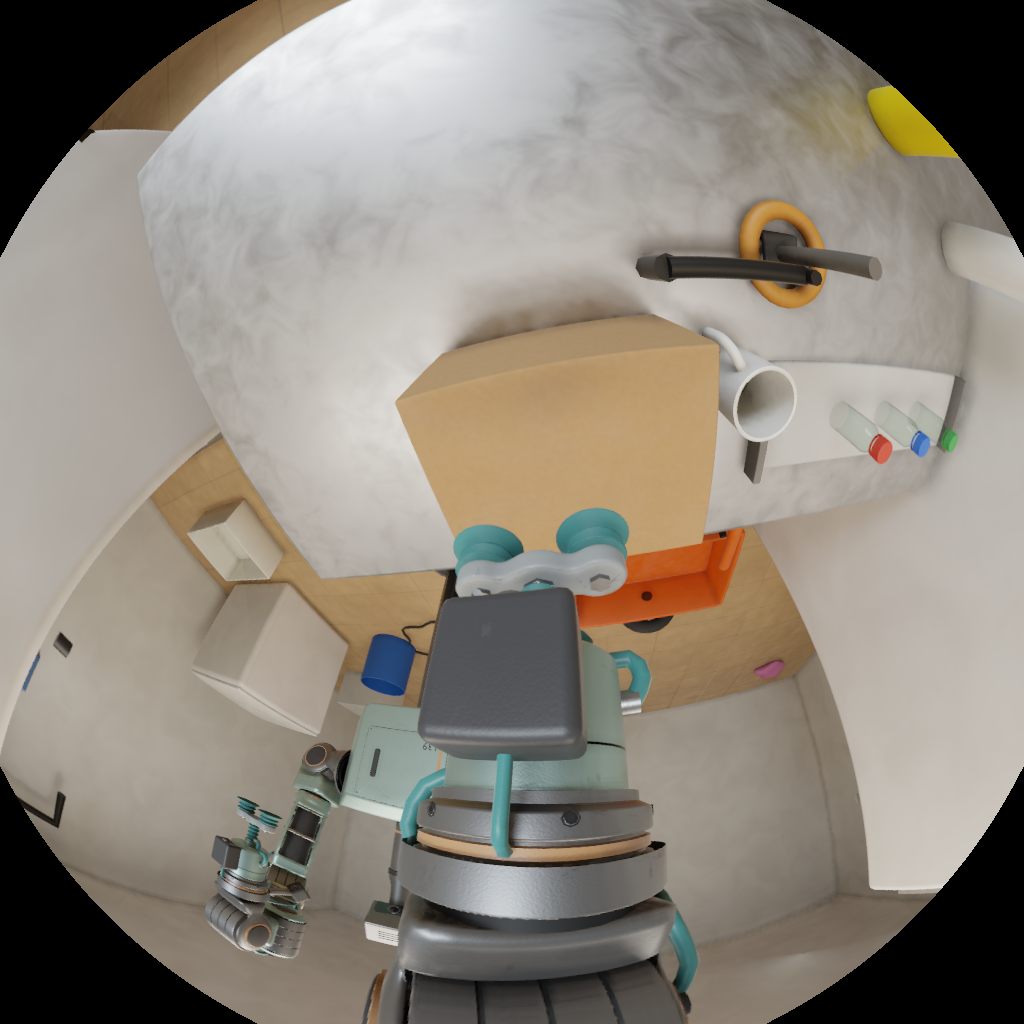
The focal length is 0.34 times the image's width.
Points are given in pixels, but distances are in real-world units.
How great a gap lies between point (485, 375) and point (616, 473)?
0.116 metres

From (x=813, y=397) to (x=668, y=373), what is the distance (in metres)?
0.302

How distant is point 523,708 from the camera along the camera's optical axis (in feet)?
0.179

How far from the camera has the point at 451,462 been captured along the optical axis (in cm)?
24.5

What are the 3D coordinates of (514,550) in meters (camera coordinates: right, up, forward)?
(0.001, -0.017, 0.153)

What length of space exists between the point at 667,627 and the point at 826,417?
2.083 meters

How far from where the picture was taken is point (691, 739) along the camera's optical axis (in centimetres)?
286.3

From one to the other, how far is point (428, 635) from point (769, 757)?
3863 mm

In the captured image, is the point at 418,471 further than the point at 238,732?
No

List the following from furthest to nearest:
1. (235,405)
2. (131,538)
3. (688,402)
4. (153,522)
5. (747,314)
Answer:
(153,522)
(131,538)
(235,405)
(747,314)
(688,402)

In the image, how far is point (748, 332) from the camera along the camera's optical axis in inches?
10.82

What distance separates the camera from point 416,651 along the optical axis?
242.0 cm

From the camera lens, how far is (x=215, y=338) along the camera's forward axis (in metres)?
0.293

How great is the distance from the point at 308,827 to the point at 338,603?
6.127ft

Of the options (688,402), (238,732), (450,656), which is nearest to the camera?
(450,656)

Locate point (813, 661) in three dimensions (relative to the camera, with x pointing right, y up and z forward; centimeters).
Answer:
(336.6, -166.9, 253.9)

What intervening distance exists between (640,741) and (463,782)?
4.129m

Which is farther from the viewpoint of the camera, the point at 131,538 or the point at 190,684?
the point at 190,684

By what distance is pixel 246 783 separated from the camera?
1.760 metres

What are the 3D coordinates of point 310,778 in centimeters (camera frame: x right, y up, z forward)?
(-45.8, -60.6, 52.1)

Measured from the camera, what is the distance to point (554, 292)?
0.279m

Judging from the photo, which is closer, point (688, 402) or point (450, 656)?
point (450, 656)

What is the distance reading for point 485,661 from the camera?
0.064m
